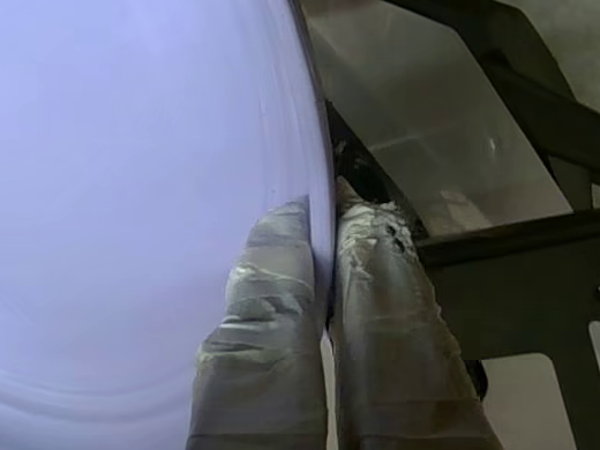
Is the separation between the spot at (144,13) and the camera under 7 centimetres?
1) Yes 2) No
2
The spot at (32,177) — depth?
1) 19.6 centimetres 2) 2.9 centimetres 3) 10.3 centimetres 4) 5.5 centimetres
1
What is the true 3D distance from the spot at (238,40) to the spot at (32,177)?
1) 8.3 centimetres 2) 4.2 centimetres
1
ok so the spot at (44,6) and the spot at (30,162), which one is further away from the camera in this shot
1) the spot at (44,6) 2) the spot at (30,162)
2
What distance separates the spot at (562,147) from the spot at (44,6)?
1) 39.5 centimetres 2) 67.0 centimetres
1
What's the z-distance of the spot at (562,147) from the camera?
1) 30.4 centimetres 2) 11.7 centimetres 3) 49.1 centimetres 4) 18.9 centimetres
3
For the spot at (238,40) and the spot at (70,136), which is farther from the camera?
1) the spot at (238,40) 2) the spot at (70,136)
2
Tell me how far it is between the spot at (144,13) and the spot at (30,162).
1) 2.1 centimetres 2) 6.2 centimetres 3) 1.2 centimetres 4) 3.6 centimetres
2
